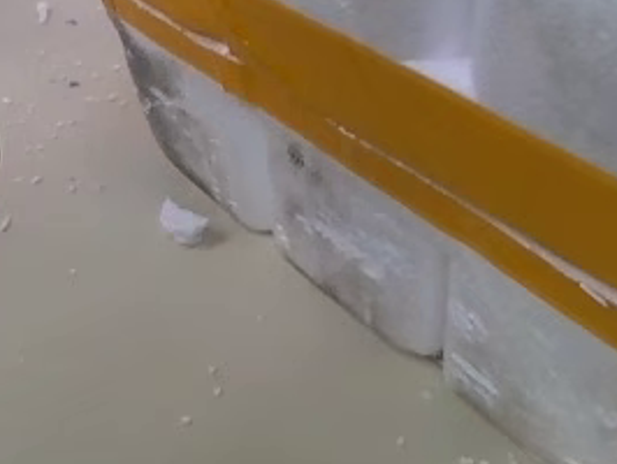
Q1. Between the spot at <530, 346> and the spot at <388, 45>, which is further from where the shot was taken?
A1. The spot at <530, 346>.

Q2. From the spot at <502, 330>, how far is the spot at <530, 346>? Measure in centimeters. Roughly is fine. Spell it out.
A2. One centimetre.

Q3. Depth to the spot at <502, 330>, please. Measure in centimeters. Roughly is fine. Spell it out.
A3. Twenty-five centimetres.

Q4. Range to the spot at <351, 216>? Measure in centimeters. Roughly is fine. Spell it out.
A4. Twenty-eight centimetres.

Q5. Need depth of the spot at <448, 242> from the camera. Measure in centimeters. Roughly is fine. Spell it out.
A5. Twenty-five centimetres.

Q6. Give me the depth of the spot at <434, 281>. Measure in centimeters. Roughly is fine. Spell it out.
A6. Twenty-seven centimetres.

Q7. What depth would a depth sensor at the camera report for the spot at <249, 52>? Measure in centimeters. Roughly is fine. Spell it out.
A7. Twenty-seven centimetres.

